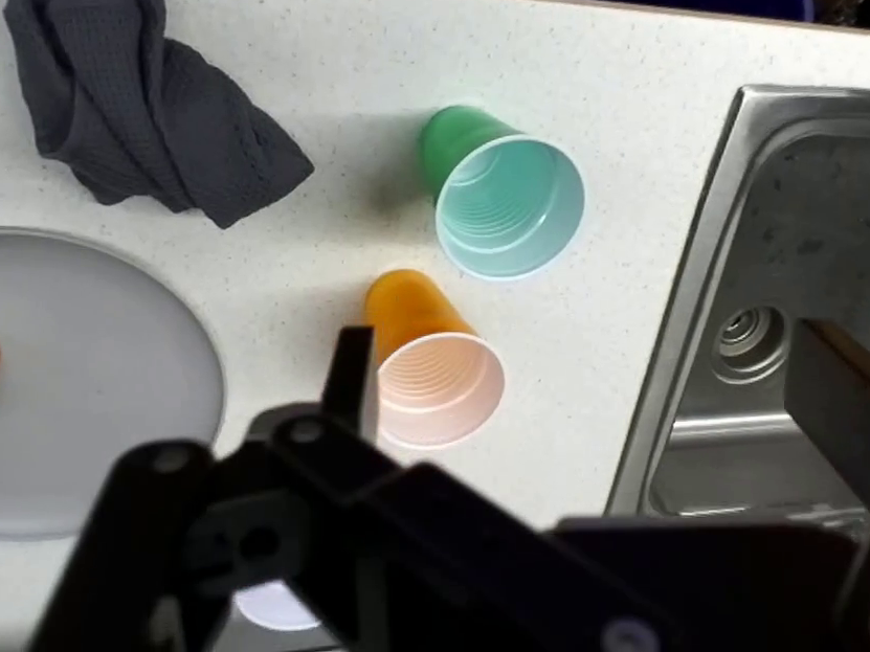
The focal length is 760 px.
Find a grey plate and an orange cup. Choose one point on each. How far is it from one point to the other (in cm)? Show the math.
Grey plate: pixel (109, 376), depth ≈ 55.2 cm
Orange cup: pixel (439, 376), depth ≈ 53.7 cm
Gap across the image ≈ 23.8 cm
Depth gap = 55.2 - 53.7 = 1.5 cm
Straight-line distance = sqrt(gap across the image^2 + depth gap^2) = sqrt(23.8^2 + 1.5^2) = 23.8 cm
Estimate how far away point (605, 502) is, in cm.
75.3
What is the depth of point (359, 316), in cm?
58.4
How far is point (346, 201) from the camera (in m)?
0.536
